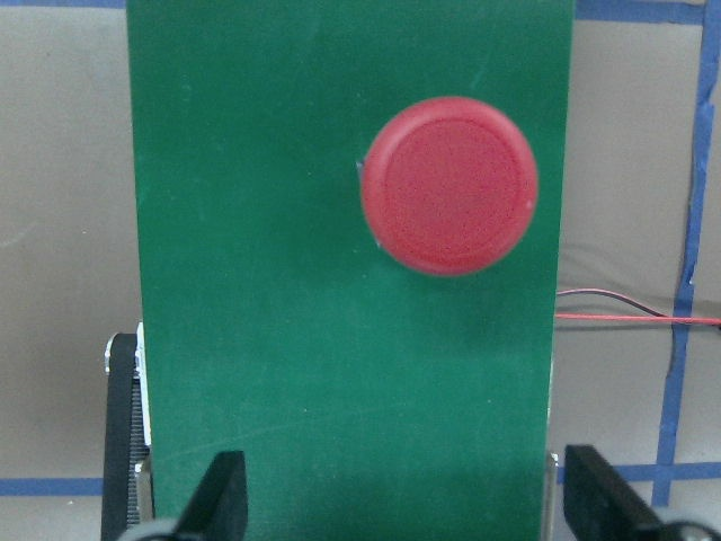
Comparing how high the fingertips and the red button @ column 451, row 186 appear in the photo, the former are lower.
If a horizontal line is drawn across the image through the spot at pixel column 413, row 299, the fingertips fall below it.
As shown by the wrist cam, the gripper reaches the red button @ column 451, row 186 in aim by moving up.
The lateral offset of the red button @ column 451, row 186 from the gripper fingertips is 1.5 centimetres to the right.
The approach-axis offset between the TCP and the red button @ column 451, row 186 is 0.7 centimetres.
